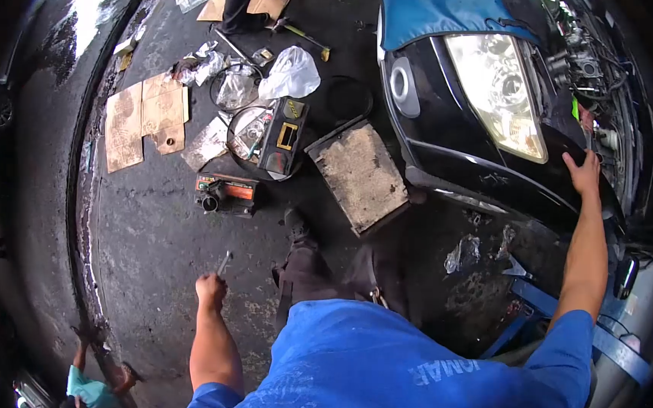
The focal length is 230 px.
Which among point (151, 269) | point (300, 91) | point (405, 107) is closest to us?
point (405, 107)

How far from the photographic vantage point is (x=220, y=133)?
3.706 feet

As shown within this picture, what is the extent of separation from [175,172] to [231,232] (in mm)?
488

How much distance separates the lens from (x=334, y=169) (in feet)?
3.472

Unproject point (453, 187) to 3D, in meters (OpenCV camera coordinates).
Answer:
(0.510, -0.073, 0.840)

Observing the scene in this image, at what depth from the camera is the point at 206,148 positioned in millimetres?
1126

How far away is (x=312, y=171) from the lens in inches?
55.46

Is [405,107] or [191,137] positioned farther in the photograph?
[191,137]

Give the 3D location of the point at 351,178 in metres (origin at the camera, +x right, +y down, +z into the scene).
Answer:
(0.116, -0.121, 1.078)

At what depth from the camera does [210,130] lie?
111.7cm

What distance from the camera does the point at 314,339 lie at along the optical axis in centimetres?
30.0

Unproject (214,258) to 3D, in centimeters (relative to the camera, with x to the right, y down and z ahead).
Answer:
(-66.0, 30.9, 123.5)

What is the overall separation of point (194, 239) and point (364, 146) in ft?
3.525

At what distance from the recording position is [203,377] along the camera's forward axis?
0.279m

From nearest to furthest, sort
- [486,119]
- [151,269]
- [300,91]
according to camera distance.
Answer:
[486,119] → [300,91] → [151,269]

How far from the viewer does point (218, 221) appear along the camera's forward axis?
47.73 inches

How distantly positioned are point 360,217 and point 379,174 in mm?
227

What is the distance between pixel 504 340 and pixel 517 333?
0.652 ft

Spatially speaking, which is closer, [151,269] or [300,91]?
[300,91]

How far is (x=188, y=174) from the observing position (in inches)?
44.74

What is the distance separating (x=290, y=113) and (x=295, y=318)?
0.888 m

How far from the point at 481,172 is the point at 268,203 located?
3.440ft
